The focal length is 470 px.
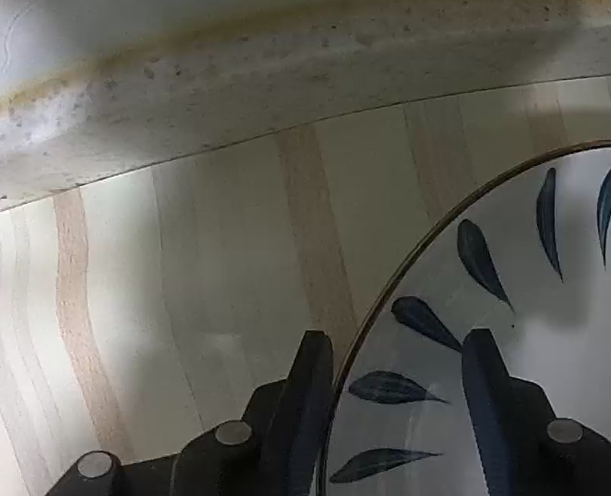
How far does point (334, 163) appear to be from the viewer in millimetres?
136

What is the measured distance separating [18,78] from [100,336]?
0.082 meters

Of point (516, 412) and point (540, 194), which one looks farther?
point (540, 194)

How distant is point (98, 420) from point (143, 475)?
0.076m

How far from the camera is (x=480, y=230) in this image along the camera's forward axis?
117 mm

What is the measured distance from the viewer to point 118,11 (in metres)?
0.101

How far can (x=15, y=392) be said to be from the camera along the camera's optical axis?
14.2 cm

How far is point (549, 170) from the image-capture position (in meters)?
0.113

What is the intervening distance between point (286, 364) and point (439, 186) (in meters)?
0.068

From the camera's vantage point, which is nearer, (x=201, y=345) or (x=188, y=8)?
(x=188, y=8)

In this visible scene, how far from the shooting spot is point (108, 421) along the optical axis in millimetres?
138

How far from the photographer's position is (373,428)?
0.116 m

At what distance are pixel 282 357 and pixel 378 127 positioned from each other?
73 millimetres

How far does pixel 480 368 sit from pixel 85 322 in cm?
11.9

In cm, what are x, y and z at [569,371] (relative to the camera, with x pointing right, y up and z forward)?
(7.7, -3.9, 12.1)

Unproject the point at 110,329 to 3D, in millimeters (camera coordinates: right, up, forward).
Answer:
(-63, -26, 140)

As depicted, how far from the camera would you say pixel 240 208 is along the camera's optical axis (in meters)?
0.138

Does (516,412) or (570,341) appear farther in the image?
(570,341)

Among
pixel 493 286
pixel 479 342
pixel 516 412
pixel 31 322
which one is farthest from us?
pixel 31 322

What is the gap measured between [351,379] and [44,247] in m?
0.110

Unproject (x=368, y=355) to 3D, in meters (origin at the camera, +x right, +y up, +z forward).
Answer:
(0.015, -0.027, 0.115)

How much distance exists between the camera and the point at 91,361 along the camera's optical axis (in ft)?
0.459

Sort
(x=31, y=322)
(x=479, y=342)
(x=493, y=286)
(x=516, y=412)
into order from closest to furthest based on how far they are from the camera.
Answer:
1. (x=516, y=412)
2. (x=479, y=342)
3. (x=493, y=286)
4. (x=31, y=322)
